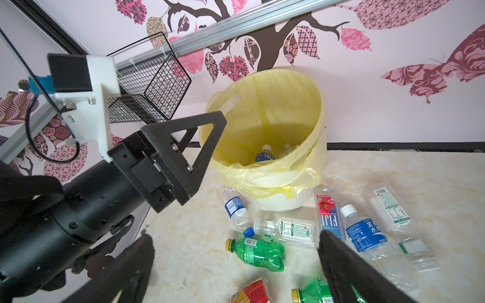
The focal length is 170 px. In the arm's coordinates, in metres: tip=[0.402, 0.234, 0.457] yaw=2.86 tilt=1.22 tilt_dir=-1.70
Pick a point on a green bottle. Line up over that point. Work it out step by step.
Green bottle: at (261, 254)
Going straight down, the gripper lands at: (304, 286)
Offset right in the picture ~ -0.085 m
Offset up in the picture ~ 0.062 m
Picture right, in the arm's axes = (cos(yaw), sin(yaw)) = (cos(2.86), sin(2.86)) = (-0.961, 0.278)
Picture up, in the arm's axes = (-sin(yaw), cos(yaw)) = (-0.278, -0.961)
Move = offset right * picture right + offset up * picture up = -0.085 * (-0.961, 0.278) + 0.062 * (-0.278, -0.961) = (0.064, -0.083) m
Target = tip + move = (0.402, 0.234) + (0.064, -0.083) = (0.466, 0.151) m
Distance to move = sqrt(0.064**2 + (-0.083)**2) = 0.105 m
Already lined up (within 0.02 m)? 0.105 >= 0.02, so no
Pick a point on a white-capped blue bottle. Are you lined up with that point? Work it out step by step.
White-capped blue bottle: at (376, 249)
Going straight down, the gripper lands at: (304, 286)
Offset right in the picture ~ 0.157 m
Offset up in the picture ~ 0.050 m
Picture right, in the arm's axes = (cos(yaw), sin(yaw)) = (cos(2.86), sin(2.86)) = (-0.961, 0.278)
Picture up, in the arm's axes = (-sin(yaw), cos(yaw)) = (-0.278, -0.961)
Move = offset right * picture right + offset up * picture up = 0.157 * (-0.961, 0.278) + 0.050 * (-0.278, -0.961) = (-0.165, -0.004) m
Target = tip + move = (0.402, 0.234) + (-0.165, -0.004) = (0.237, 0.230) m
Distance to move = sqrt((-0.165)**2 + (-0.004)**2) = 0.165 m
Lined up (within 0.02 m)? 0.165 >= 0.02, so no
